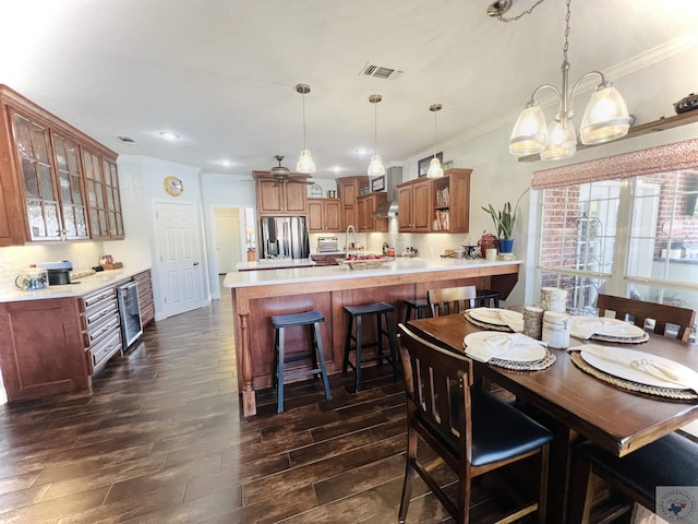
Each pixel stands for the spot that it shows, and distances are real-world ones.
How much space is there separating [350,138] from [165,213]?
3443mm

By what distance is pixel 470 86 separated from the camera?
2613 millimetres

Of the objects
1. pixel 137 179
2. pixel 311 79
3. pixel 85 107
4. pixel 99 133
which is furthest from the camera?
pixel 137 179

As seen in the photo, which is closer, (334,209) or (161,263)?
(161,263)

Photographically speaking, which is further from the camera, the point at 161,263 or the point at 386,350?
the point at 161,263

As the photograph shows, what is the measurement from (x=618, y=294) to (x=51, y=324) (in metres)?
5.00

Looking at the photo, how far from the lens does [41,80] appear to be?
91.2 inches

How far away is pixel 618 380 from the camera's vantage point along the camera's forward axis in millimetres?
1113

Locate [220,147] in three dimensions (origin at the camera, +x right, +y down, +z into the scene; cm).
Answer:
(-190, -169, 432)

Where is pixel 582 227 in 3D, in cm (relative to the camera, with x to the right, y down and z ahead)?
(233, -34, 290)

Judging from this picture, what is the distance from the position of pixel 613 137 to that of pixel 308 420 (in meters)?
2.52

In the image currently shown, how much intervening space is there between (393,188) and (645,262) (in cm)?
389

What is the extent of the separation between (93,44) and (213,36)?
0.80m

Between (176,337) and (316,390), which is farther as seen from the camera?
(176,337)

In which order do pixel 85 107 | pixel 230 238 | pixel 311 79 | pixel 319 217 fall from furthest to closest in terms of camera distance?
pixel 230 238, pixel 319 217, pixel 85 107, pixel 311 79

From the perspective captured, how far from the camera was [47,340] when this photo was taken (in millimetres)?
2572

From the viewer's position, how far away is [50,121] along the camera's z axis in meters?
2.97

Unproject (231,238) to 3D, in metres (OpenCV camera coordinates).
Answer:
(-3.77, -0.75, 9.38)

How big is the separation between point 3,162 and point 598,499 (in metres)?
4.77

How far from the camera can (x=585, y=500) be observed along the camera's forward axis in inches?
46.1

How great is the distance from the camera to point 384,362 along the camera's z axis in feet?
10.0

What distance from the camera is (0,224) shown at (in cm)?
251

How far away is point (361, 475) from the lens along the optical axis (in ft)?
5.48
